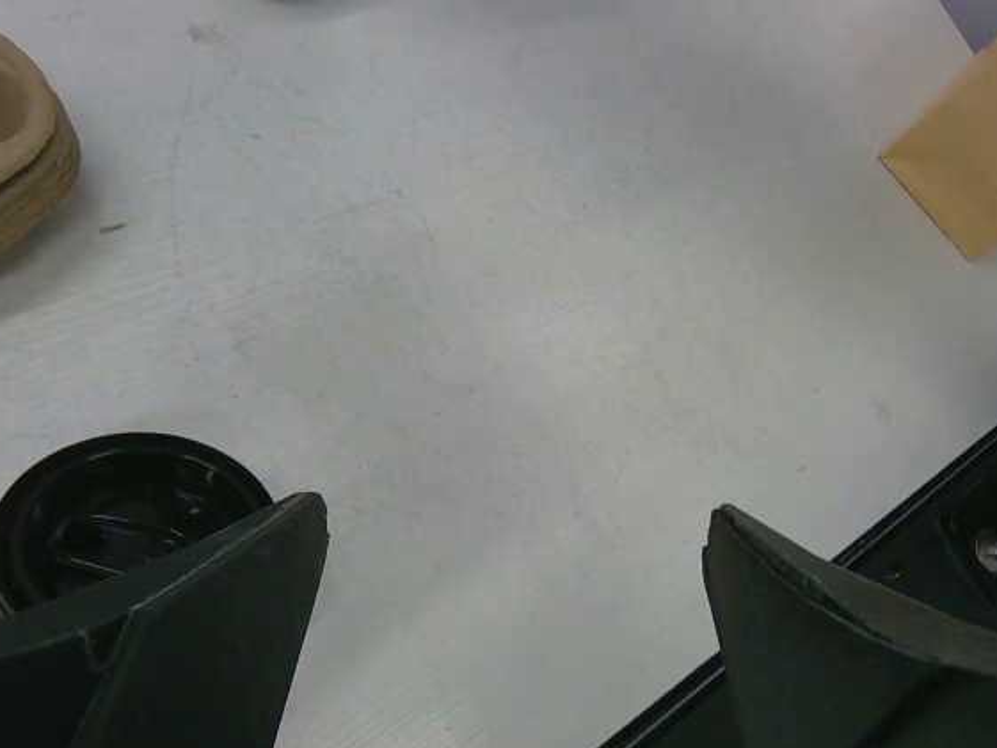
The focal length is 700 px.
For the fingers to line up with the black lid, the hand should shift 15 centimeters to the left.
The axial distance from the jaws to the black lid is 6 centimeters.
